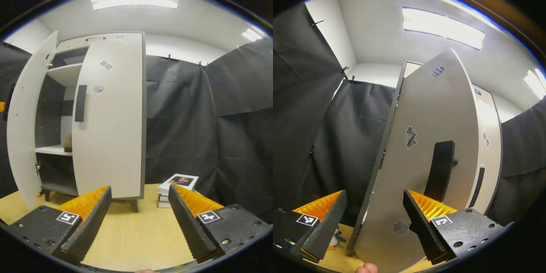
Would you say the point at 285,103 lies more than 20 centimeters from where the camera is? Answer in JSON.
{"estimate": true}

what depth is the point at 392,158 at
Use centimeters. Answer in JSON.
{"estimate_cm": 29.3}

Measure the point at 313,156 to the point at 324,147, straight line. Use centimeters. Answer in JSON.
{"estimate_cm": 11.0}

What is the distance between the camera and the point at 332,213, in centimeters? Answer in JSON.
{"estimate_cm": 6.9}

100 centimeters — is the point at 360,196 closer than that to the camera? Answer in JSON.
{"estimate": true}

